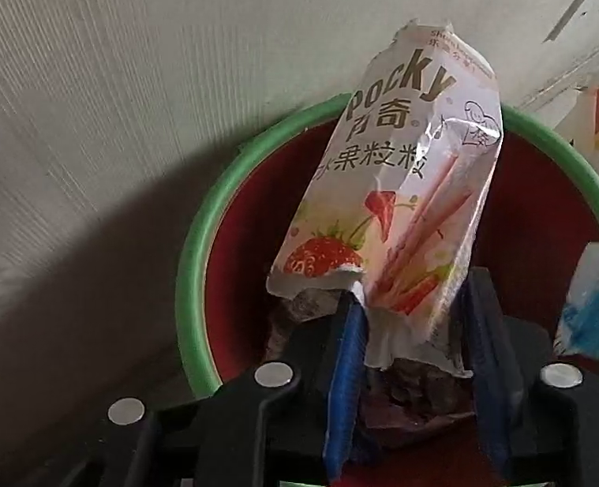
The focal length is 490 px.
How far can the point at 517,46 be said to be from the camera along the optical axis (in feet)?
1.54

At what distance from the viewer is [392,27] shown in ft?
0.90

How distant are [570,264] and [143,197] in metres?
0.26

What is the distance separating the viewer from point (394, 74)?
0.12 meters

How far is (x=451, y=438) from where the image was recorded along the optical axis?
333mm

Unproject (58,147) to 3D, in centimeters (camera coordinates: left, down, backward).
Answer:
(10.8, -3.6, -19.2)

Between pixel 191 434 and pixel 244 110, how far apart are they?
0.21 meters

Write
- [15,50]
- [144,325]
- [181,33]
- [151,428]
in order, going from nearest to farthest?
1. [151,428]
2. [15,50]
3. [181,33]
4. [144,325]

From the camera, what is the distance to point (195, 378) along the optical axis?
0.21 metres

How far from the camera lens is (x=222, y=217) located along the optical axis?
0.25 metres

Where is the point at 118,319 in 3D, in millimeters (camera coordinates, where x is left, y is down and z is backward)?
(160, 69, -404)

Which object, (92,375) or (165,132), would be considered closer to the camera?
(165,132)

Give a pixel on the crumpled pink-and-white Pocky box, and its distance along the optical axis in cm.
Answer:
(399,195), 10.7 cm

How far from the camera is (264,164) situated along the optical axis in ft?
0.86

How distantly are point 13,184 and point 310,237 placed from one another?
6.11 inches

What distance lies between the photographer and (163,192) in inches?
11.08

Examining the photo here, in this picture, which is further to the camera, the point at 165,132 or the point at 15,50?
the point at 165,132

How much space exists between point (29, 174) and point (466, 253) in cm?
18.4
